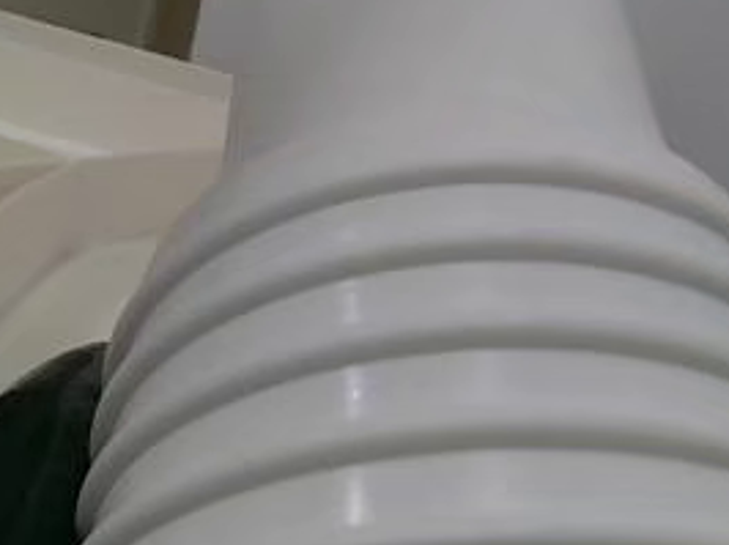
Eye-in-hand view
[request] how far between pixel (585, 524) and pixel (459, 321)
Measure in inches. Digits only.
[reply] 0.5
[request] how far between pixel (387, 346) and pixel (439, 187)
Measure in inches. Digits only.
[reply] 0.4
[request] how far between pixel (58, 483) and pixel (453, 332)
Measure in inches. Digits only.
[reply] 1.1
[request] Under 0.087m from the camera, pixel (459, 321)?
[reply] Yes.
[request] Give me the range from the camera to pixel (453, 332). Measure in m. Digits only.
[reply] 0.056
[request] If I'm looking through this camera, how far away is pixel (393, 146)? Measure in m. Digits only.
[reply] 0.062
